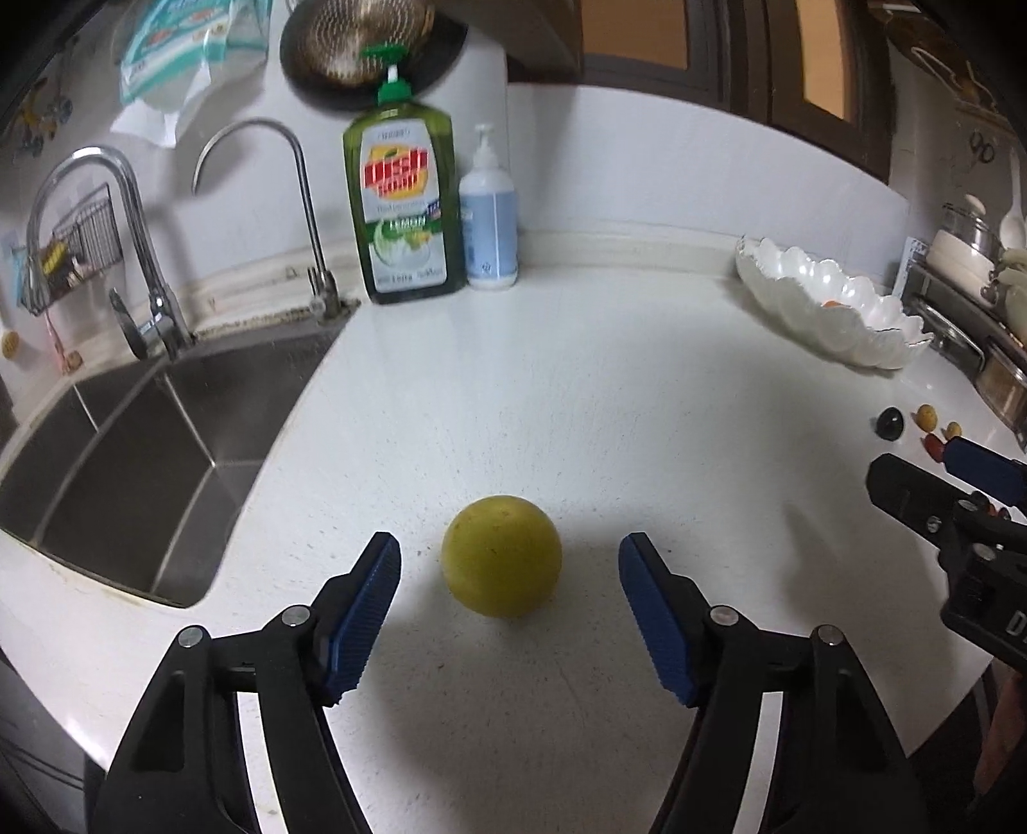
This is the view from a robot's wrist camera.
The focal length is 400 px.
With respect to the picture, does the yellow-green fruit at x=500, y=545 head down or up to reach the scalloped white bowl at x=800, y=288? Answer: up
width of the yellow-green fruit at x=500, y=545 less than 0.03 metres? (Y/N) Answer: N
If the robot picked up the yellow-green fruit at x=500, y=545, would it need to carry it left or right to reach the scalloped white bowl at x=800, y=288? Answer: right
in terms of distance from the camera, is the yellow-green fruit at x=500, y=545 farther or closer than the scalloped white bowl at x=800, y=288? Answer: closer
